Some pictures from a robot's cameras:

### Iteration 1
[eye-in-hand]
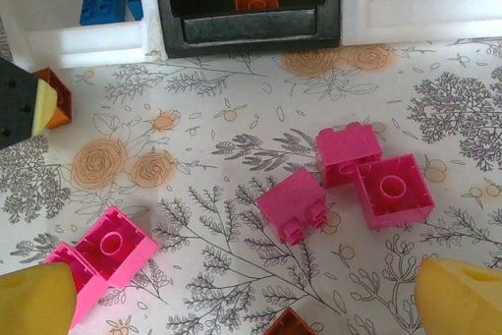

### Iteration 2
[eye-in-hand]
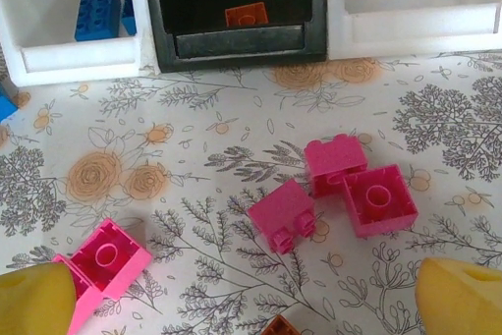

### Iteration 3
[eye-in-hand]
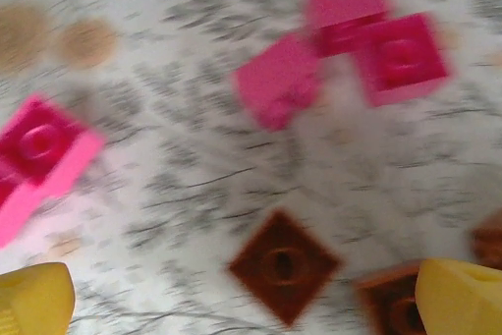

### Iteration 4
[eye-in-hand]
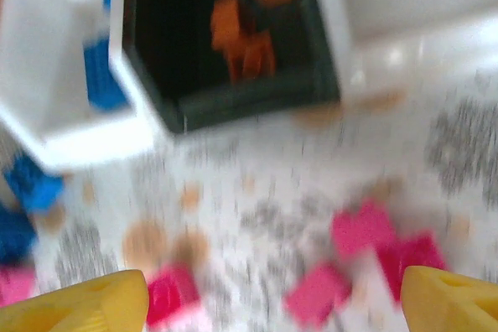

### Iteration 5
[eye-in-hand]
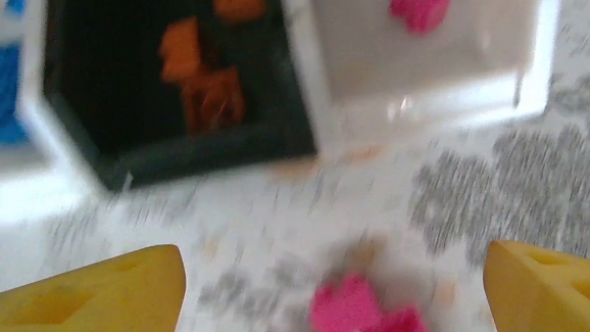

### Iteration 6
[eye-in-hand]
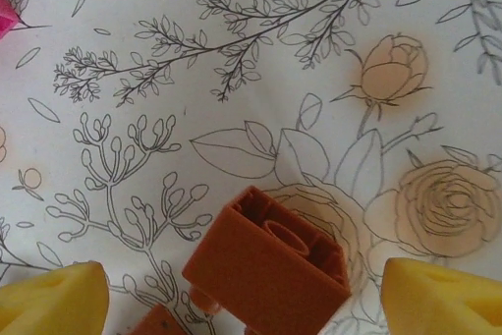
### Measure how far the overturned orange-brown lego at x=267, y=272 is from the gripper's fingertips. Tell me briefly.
0.6 inches from the fingertips.

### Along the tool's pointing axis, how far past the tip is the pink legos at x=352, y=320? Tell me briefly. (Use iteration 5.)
The pink legos at x=352, y=320: 2.3 inches.

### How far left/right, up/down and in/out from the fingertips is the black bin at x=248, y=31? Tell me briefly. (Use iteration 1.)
About 0.2 inches right, 1.0 inches up and 7.7 inches forward.

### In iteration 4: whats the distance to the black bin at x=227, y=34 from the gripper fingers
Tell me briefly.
roughly 7.3 inches

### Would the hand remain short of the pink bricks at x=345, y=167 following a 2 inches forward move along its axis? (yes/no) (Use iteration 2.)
Yes

